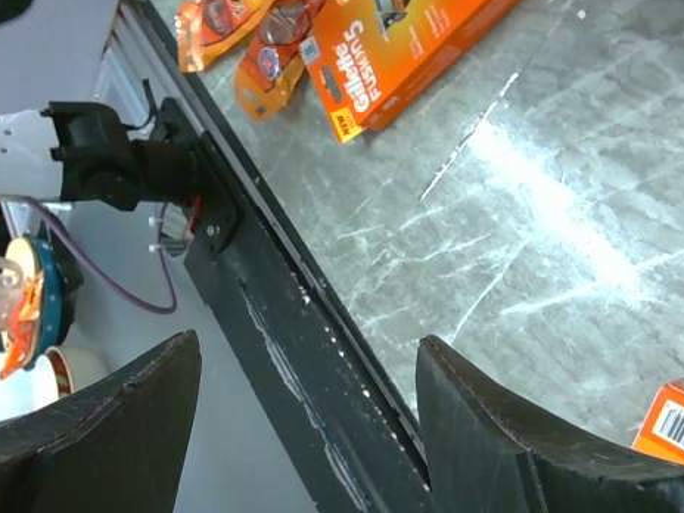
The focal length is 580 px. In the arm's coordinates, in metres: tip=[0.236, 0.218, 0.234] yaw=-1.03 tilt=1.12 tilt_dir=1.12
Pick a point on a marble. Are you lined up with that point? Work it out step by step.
Marble: at (568, 214)
Spot straight below the gripper: (641, 304)
Offset right in the image ≈ -0.039 m
Offset up in the image ≈ 0.048 m
Image right, in the arm's axes = (cos(yaw), sin(yaw)) = (cos(-1.03), sin(-1.03)) = (0.515, -0.857)
Image up, in the arm's axes = (-sin(yaw), cos(yaw)) = (0.857, 0.515)
Move = offset right · image right + offset up · image up = -0.039 · (0.515, -0.857) + 0.048 · (0.857, 0.515) = (0.021, 0.058) m
Goal = tip + move = (0.236, 0.218) + (0.021, 0.058) = (0.257, 0.276) m
Length of the move = √(0.021² + 0.058²) = 0.062 m
Lined up (within 0.02 m)? 0.062 ≥ 0.02, so no
